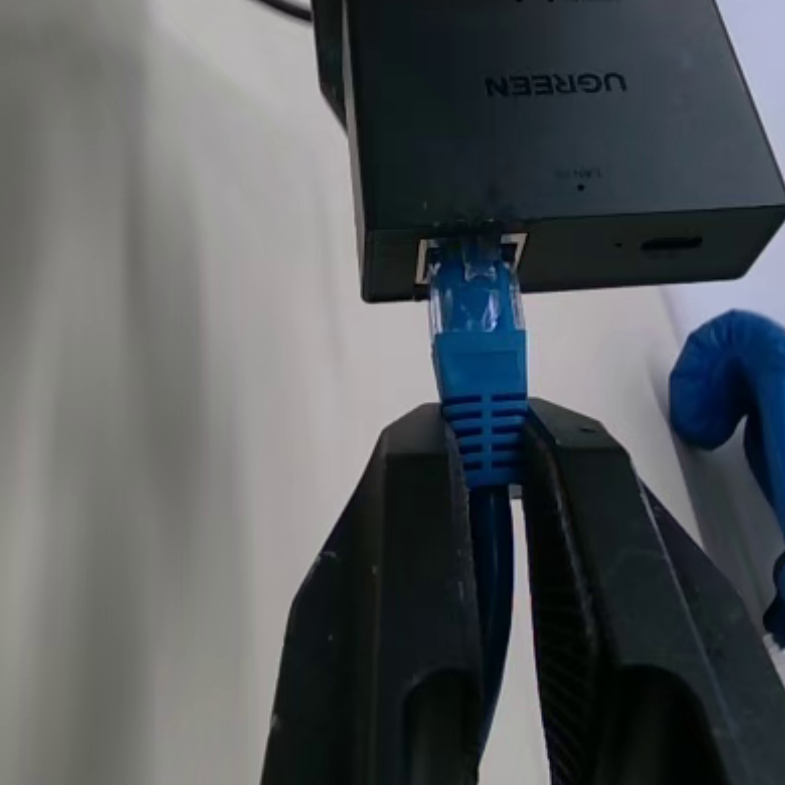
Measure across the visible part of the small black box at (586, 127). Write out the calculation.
True size: about 5.9 cm
Edge pixels: (351, 141), (756, 117)
Size in pixels = sqrt((756 - 351)^2 + (141 - 117)^2) = 406 px
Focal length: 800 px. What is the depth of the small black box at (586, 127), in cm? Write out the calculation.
Depth = focal length * true size / size in pixels = 800 * 5.9 / 406 = 11.6 cm
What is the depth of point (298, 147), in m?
0.328
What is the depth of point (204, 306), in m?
0.246
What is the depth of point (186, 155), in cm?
26.9
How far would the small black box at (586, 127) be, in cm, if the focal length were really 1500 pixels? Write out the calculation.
Depth = focal length * true size / size in pixels = 1500 * 5.9 / 406 = 21.8 cm
